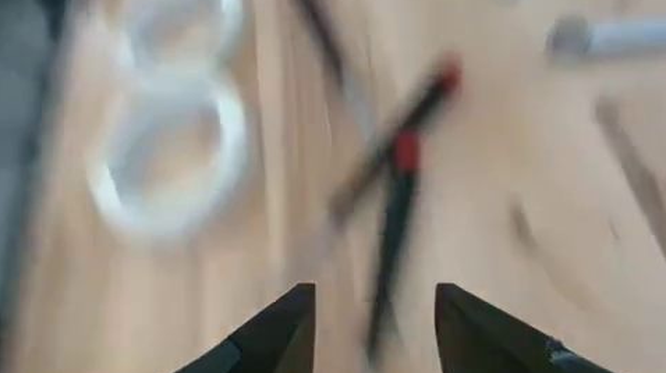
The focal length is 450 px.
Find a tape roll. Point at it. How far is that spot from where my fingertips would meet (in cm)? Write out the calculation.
Where the fingertips would meet: at (377, 297), depth ≈ 10.9 cm
Tape roll: at (166, 217), depth ≈ 26.2 cm
Ahead = object depth - fingertip depth = 26.2 - 10.9 = 15.3 cm
Right of the fingertips ≈ -10.8 cm
Down from the fingertips ≈ -2.0 cm
Straight-line distance = √(ahead² + right² + down²) = √(15.3² + (-10.8)² + (-2.0)²) = 18.8 cm
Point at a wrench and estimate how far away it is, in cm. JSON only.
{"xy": [584, 39], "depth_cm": 24.0}
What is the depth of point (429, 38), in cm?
27.5
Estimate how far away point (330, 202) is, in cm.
25.2
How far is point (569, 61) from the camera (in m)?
0.239
